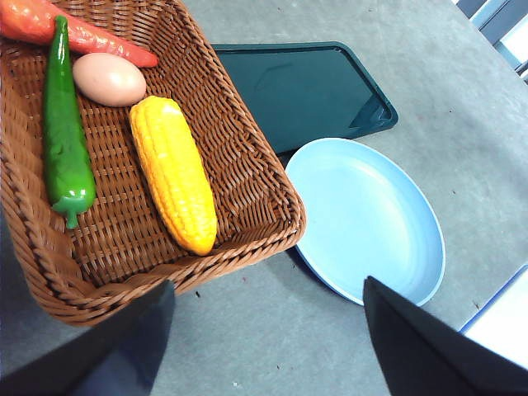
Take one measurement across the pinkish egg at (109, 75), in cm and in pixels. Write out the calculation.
Physical span ~ 4.3 cm
Opposite edges: (109, 54), (109, 106)
Apparent span = 106 - 54 = 52 px
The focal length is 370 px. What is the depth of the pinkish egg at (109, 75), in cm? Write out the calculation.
Depth = focal length * physical span / apparent span = 370 * 4.3 / 52 = 30.6 cm
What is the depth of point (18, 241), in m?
0.211
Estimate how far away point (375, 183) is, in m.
0.463
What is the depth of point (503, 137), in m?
0.675
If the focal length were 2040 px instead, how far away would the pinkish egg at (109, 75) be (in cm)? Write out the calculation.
Depth = focal length * physical span / apparent span = 2040 * 4.3 / 52 = 168.7 cm
